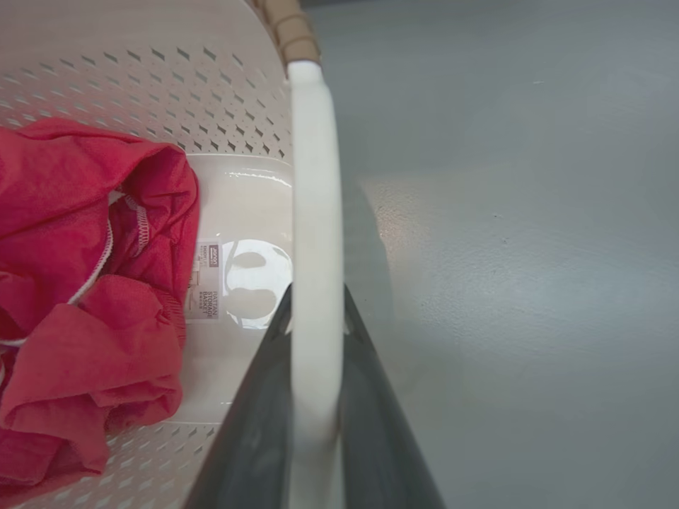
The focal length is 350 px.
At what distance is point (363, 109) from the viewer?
22.4cm

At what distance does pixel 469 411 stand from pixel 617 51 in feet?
0.73

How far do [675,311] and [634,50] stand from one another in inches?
5.81

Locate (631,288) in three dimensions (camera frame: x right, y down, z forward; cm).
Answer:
(16.0, 1.8, 19.2)

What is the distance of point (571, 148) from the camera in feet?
0.67

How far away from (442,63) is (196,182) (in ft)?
0.57

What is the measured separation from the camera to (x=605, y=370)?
18.9 centimetres

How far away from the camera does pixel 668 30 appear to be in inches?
7.91

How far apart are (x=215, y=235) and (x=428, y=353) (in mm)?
155

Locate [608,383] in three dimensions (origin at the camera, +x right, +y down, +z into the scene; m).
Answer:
(0.148, 0.071, 0.188)

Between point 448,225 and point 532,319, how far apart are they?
0.07 m

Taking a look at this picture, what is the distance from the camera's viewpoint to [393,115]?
8.74 inches

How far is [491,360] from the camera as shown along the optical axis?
7.79 inches

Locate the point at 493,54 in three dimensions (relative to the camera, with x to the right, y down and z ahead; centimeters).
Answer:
(9.1, -11.8, 21.7)

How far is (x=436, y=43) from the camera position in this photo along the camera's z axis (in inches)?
8.89

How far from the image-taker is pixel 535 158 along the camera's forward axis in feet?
0.68

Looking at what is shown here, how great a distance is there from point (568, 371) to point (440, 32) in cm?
21.5

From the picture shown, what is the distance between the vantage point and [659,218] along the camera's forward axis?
19.3cm
